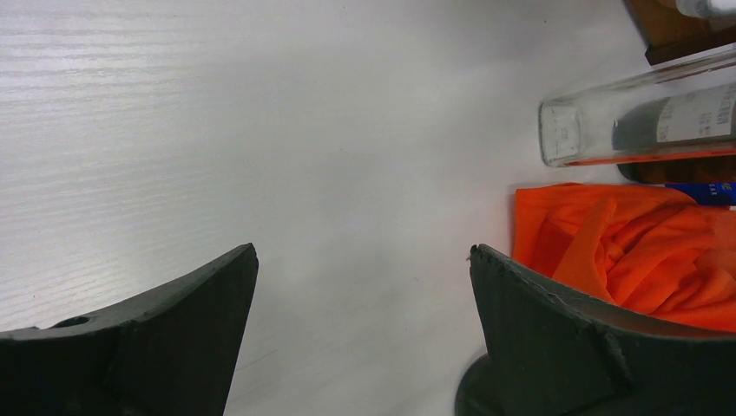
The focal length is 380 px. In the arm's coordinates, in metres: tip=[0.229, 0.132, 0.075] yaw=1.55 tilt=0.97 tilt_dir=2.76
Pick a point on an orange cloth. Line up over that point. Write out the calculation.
Orange cloth: pixel (624, 240)
Where the gripper would land: (307, 238)
Error right in the picture ≈ 0.257 m
Error up in the picture ≈ -0.010 m
Picture right, in the arm's axes = (cos(yaw), sin(yaw)) = (cos(1.55), sin(1.55)) = (0.021, 1.000)
Picture up, in the arm's axes = (-sin(yaw), cos(yaw)) = (-1.000, 0.021)
Move = error right * picture right + error up * picture up = 0.257 * (0.021, 1.000) + (-0.010) * (-1.000, 0.021) = (0.015, 0.257) m
New position = tip + move = (0.229, 0.132) + (0.015, 0.257) = (0.244, 0.389) m
Distance to move = sqrt(0.015^2 + 0.257^2) = 0.257 m
Already lined up (within 0.02 m)? 0.257 >= 0.02, so no
